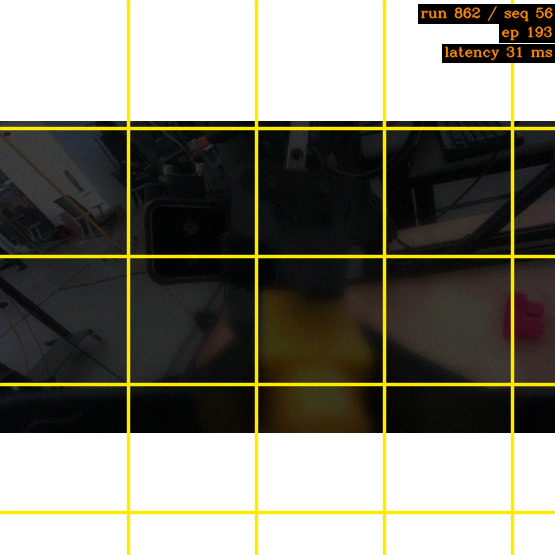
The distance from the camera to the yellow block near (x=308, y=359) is 7 centimeters.
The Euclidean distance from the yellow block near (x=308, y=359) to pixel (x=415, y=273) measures 54 centimeters.
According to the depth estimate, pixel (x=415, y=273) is 54 centimeters from the camera.
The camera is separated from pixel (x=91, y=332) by 258 centimeters.
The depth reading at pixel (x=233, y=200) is 13 centimeters.
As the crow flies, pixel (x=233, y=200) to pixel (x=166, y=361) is 215 centimeters.
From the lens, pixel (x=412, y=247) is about 59 centimeters away.
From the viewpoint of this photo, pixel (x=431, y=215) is 82 centimeters away.
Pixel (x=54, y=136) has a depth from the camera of 440 centimeters.
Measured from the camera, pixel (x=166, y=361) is 202 centimeters away.
